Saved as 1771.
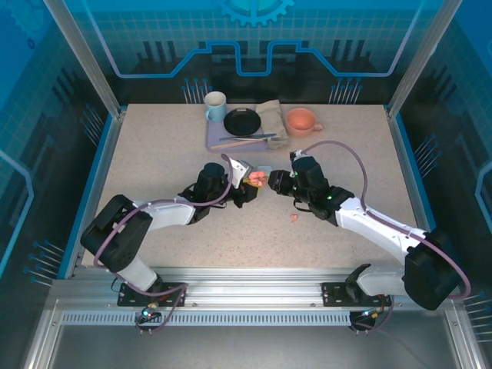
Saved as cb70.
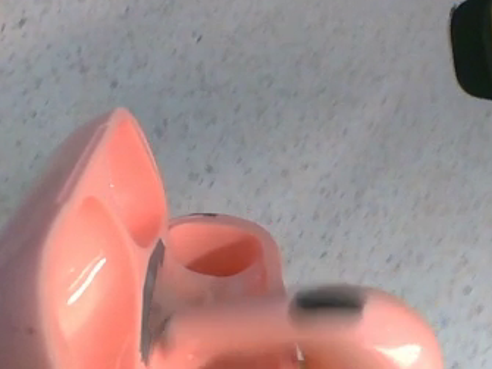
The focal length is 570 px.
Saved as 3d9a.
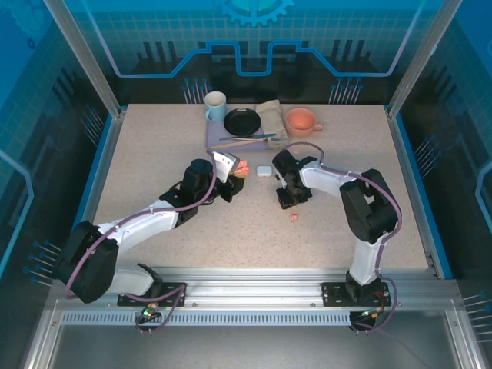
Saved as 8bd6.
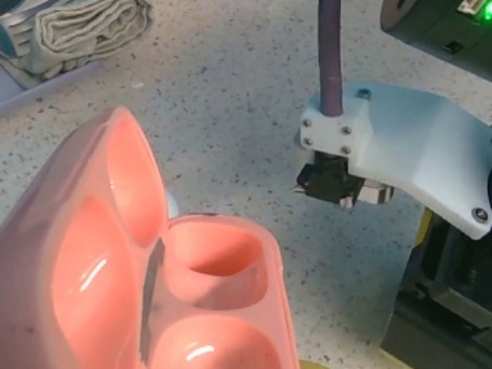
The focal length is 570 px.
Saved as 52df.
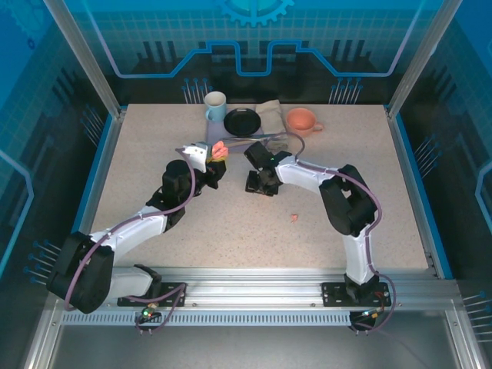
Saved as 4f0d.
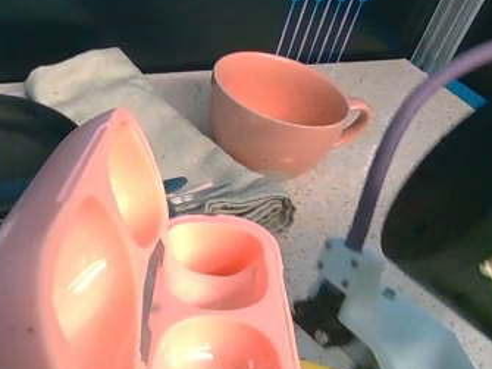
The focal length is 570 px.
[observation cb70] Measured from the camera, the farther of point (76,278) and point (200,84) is point (200,84).
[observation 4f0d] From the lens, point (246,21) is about 63.1 cm away.
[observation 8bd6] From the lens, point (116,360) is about 6.3 cm away.
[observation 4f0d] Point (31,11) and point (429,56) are 56.6 cm apart.
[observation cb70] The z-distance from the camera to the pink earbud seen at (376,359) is 6.3 cm.
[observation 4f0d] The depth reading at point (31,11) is 48.4 cm.
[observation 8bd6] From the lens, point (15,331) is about 4.9 cm away.
